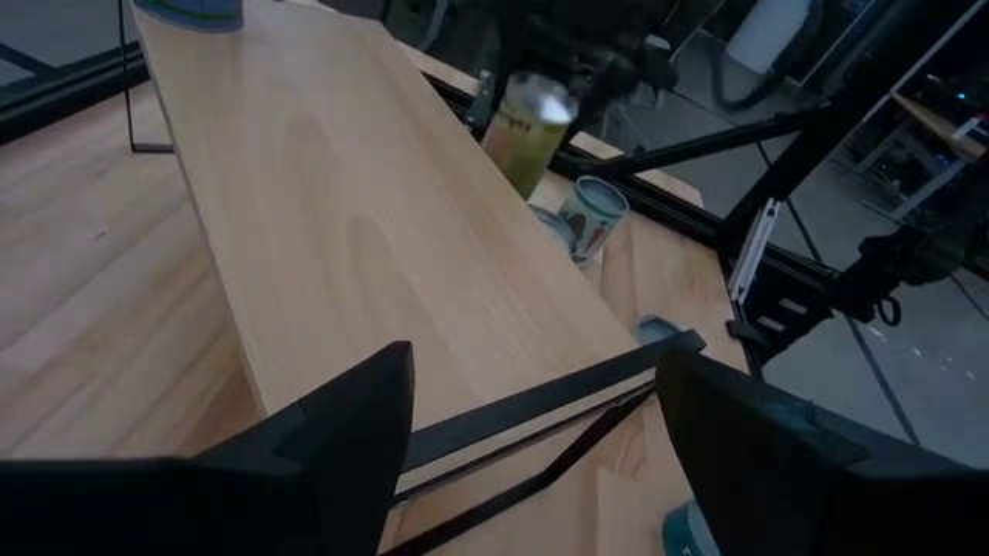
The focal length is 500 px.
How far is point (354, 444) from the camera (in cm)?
7.1
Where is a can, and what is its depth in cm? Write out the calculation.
Location: (536, 110)
Opposite edges: (494, 114), (555, 148)
Apparent size = √((555 − 494)² + (148 − 114)²) = 70 px
Real size ≈ 5.6 cm
Depth = focal length × real size / apparent size = 500 × 5.6 / 70 = 40.0 cm
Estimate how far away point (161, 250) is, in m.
0.371
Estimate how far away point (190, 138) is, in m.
0.249
